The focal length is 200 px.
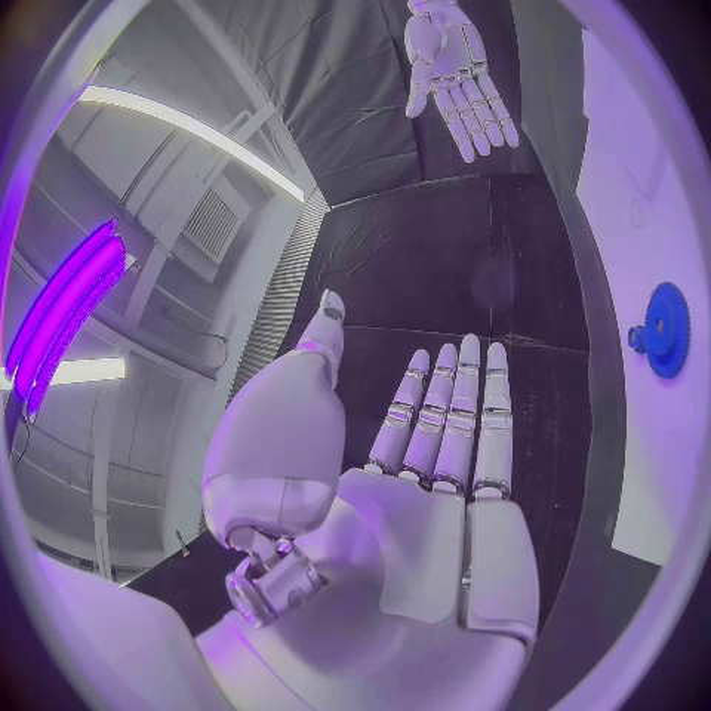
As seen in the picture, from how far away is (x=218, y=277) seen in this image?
5.974 feet

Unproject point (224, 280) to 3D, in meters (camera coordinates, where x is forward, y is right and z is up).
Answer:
(1.852, -1.465, 0.666)

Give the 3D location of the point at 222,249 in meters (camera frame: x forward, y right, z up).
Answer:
(1.769, -1.467, 0.929)

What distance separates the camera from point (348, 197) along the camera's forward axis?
4.080 ft

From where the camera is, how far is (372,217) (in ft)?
3.65

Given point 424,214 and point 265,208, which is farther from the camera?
point 265,208

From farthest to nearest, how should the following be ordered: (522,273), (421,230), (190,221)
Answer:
(190,221) > (421,230) > (522,273)

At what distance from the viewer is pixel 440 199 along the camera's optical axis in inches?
35.81

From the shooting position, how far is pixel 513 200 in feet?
2.32

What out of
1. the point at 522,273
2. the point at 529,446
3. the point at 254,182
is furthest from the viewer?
the point at 254,182

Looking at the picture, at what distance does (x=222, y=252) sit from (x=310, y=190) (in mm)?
1078

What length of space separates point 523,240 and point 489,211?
0.680 ft

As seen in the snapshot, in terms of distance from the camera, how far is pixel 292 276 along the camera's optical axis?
58.92 inches

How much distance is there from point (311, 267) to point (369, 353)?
27.80 inches

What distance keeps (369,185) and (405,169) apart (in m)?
0.26

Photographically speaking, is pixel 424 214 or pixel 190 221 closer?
pixel 424 214

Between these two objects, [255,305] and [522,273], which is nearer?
[522,273]

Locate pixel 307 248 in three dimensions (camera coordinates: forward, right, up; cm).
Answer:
(146.3, -40.1, 68.3)

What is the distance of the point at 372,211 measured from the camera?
112.8 cm

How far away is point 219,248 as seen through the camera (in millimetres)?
1731

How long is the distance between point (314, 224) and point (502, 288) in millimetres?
1426

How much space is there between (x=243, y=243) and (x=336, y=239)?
1.40m

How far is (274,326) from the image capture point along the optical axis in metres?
1.43
